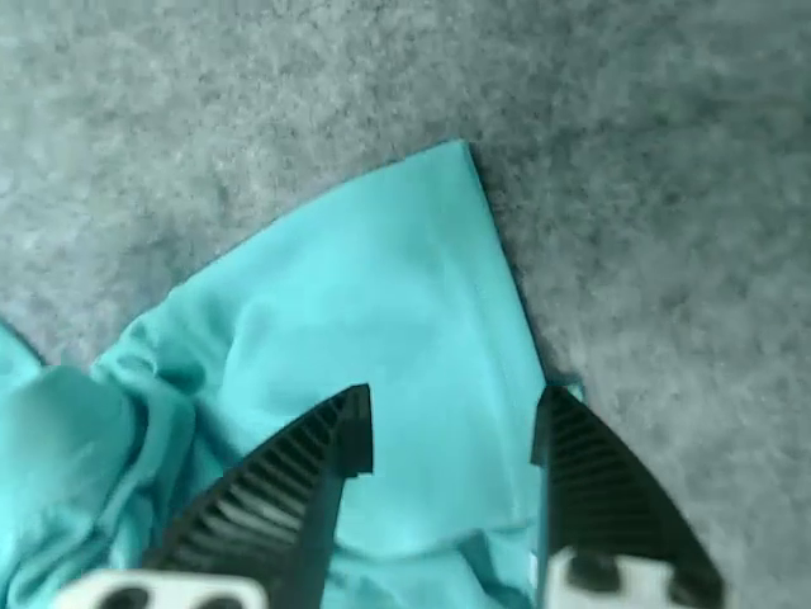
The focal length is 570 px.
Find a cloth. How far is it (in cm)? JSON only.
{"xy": [382, 286], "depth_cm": 16.1}
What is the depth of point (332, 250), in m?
0.163
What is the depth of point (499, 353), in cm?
15.7
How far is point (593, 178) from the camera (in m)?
0.151
